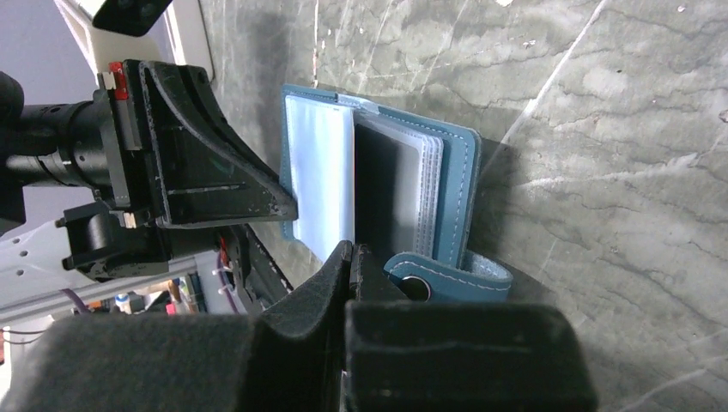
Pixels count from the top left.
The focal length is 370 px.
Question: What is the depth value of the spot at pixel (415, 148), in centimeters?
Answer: Roughly 13.5cm from the viewpoint.

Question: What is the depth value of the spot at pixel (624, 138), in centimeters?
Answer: Roughly 9.1cm from the viewpoint.

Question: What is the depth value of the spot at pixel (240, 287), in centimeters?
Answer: Roughly 44.2cm from the viewpoint.

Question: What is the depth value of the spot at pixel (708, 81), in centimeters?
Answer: Roughly 7.6cm from the viewpoint.

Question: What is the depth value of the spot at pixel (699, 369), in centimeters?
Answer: Roughly 8.7cm from the viewpoint.

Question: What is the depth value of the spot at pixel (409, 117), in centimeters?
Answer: Roughly 13.8cm from the viewpoint.

